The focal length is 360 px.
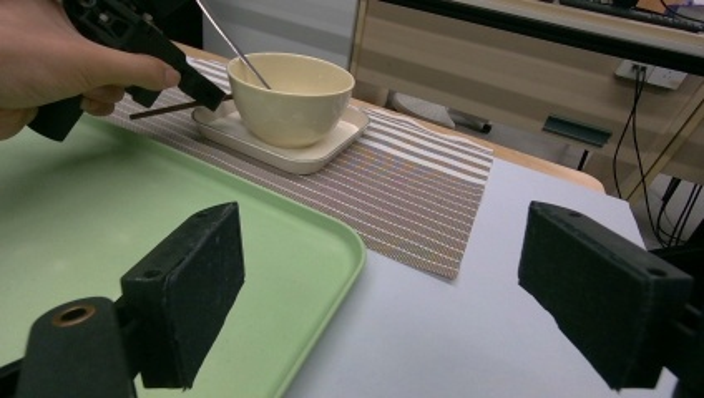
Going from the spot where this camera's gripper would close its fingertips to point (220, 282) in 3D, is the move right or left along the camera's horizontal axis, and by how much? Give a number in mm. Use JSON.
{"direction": "left", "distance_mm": 38}

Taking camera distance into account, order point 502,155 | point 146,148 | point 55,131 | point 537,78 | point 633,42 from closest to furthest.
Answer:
point 55,131, point 146,148, point 502,155, point 633,42, point 537,78

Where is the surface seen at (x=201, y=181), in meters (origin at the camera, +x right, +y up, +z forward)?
(-0.120, 0.015, 0.291)

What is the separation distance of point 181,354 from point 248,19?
179.8 cm

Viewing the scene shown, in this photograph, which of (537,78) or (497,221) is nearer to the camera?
(497,221)

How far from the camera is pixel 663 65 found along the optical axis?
3.255 ft

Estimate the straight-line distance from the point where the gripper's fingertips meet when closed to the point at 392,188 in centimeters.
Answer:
22.5

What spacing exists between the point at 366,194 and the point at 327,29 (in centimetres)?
134.6

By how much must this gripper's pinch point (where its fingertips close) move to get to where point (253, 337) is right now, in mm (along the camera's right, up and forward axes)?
(-60, -64, 76)

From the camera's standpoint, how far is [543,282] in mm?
92

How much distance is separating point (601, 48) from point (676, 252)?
0.616 metres

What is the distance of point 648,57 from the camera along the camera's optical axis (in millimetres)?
994

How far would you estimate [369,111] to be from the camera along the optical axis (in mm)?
515

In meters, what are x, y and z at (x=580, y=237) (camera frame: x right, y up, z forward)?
(0.051, -0.009, 0.080)

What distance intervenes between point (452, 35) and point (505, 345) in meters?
1.297

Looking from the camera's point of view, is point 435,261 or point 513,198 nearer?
point 435,261

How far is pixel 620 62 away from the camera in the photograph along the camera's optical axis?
1111 mm

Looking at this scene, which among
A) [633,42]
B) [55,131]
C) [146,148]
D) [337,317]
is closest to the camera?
[337,317]

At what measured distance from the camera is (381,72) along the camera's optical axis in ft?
4.860

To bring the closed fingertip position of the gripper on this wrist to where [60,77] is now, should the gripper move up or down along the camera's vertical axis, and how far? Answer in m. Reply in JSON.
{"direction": "up", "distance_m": 0.084}

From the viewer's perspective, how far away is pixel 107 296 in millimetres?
193

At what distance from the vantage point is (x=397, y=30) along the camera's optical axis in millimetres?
1362

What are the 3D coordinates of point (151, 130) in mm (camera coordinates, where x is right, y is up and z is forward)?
(-193, 68, 349)

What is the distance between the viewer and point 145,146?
310 mm

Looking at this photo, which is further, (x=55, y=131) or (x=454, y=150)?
(x=454, y=150)

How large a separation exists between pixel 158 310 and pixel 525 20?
125.9cm

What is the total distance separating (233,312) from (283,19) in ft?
5.215
